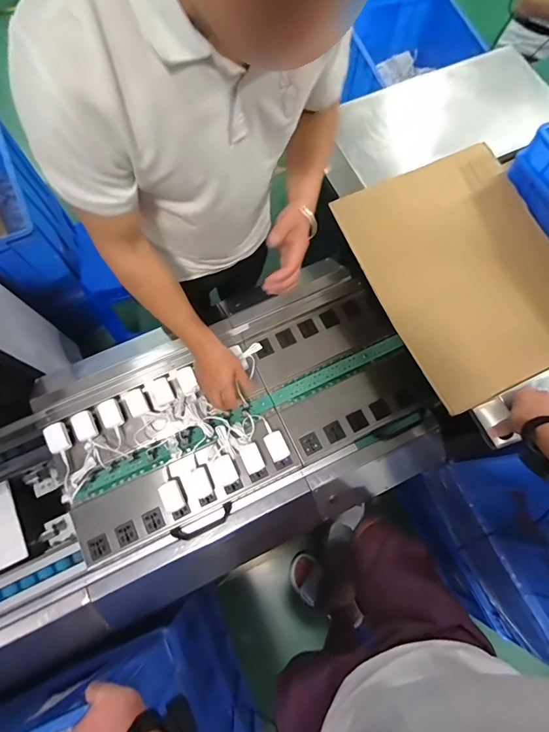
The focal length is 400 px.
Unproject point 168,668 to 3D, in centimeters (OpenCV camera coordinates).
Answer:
(-21.5, 61.5, 80.4)

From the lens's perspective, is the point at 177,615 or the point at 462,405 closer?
the point at 462,405

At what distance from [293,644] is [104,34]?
160.6 centimetres

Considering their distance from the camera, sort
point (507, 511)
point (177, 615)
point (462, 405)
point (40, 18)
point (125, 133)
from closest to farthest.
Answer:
point (40, 18) → point (125, 133) → point (462, 405) → point (507, 511) → point (177, 615)

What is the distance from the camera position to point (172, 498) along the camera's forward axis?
32.36 inches

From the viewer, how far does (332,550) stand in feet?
4.482

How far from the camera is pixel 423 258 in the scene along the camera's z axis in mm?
839

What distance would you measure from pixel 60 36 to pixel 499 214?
86.2 cm

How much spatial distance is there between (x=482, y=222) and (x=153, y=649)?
1.128 m

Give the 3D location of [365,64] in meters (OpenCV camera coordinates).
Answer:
(0.288, -0.951, 1.247)

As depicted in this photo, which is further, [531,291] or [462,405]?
[531,291]

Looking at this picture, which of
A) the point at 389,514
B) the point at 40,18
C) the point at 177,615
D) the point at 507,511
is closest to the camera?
the point at 40,18

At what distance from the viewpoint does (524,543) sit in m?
0.838

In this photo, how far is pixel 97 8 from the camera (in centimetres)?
36.1

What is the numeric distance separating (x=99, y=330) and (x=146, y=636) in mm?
964

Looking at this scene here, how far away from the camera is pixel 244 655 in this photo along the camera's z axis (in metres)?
1.298

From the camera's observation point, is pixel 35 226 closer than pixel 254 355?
No

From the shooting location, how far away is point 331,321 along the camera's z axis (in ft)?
3.168

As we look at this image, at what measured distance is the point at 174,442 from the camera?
82.6 centimetres

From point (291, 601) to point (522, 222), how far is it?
1.320m

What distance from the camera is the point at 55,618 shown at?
79.0 cm

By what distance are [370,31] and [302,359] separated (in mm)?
1281

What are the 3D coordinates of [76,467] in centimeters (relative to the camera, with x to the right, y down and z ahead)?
(-42.8, 22.0, 85.7)
